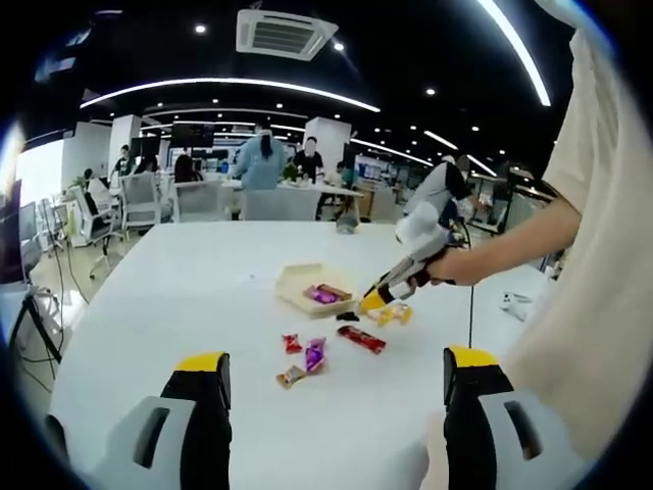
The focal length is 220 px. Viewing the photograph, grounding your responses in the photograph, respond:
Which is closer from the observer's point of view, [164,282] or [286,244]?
[164,282]

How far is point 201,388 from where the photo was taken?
6.1 centimetres

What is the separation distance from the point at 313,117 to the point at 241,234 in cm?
562.4

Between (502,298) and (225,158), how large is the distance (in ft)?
22.612

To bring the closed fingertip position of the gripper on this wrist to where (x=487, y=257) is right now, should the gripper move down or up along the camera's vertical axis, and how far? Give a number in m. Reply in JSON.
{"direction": "up", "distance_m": 0.040}

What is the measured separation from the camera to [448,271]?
0.300 meters

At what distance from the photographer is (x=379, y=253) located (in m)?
0.894

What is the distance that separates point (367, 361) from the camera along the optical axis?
351 millimetres

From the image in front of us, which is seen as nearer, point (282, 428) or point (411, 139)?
point (282, 428)

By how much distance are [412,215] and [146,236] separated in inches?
39.81

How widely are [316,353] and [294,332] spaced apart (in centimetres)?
8.5

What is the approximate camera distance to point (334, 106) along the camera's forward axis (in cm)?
477.8

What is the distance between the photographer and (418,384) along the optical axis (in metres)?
0.304

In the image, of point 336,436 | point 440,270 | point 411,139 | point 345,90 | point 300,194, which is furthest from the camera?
point 411,139

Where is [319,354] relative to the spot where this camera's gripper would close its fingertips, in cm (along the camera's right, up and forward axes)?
(-1.9, -12.2, 20.8)

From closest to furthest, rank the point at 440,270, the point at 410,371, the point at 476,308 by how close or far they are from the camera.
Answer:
1. the point at 440,270
2. the point at 410,371
3. the point at 476,308

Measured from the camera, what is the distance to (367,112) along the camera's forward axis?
5.010 meters

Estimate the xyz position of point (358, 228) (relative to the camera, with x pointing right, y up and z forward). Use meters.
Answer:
(0.152, 0.133, 1.251)

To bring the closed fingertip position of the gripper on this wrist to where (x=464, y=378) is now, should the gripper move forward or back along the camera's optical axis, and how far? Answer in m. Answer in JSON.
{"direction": "back", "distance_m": 0.054}

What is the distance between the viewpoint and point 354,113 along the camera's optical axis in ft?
16.851

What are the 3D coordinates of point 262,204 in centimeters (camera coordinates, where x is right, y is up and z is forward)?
(-40.3, 26.7, 118.5)

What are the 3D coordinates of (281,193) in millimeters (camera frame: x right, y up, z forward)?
(-309, 346, 1244)

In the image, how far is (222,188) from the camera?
1633mm

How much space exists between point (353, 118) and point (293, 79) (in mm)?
2550

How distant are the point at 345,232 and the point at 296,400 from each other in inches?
35.32

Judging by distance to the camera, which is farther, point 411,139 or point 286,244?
point 411,139

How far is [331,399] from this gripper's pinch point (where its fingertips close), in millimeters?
224
